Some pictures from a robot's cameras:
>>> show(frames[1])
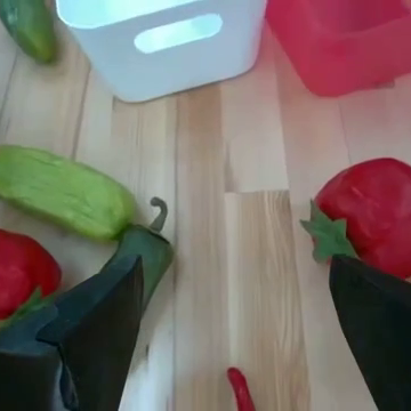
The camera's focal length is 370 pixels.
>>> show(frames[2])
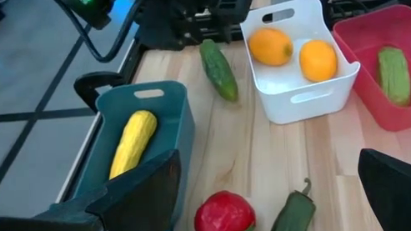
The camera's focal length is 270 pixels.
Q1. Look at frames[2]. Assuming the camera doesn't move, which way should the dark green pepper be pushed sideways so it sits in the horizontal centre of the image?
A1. left

